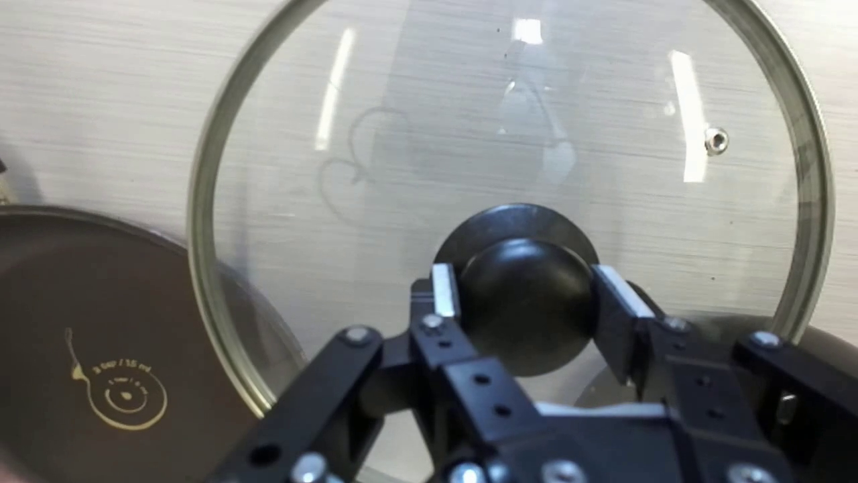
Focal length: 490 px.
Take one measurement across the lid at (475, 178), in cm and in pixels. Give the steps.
Real size ≈ 24.7 cm
Edge pixels: (189, 217), (822, 132)
Apparent size = √((822 − 189)² + (217 − 132)²) = 639 px
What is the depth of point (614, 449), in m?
0.09
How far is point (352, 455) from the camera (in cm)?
11.0
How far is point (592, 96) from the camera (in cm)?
30.2
